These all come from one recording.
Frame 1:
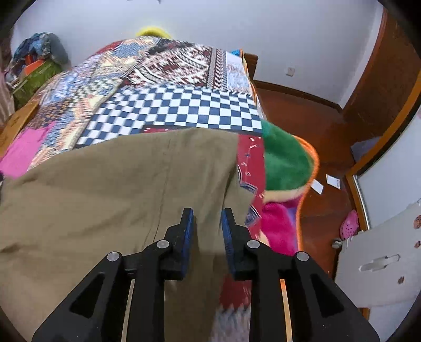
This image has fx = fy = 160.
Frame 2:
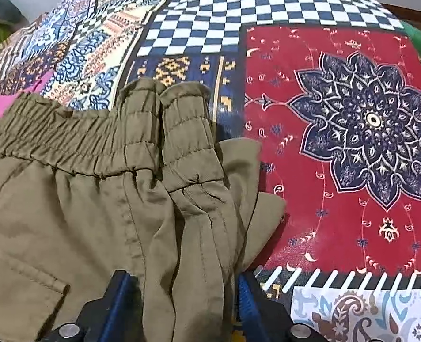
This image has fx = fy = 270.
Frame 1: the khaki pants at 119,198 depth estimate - 0.135 m
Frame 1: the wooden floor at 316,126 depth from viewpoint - 1.149 m
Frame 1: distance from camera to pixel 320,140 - 1.062 m
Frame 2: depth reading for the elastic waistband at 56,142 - 0.149 m
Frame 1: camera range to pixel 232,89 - 0.264 m
